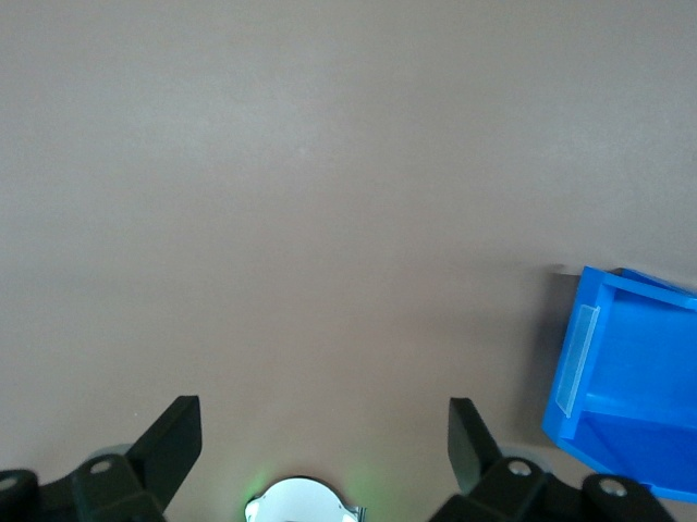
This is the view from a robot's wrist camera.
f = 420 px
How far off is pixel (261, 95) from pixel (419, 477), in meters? around 0.613 m
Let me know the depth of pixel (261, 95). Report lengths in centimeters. around 56.9 cm
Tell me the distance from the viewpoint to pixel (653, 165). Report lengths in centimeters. around 54.0 cm
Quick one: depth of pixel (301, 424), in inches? around 25.9 in
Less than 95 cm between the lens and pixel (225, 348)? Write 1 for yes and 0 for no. 1
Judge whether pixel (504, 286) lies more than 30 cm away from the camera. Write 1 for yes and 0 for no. 1
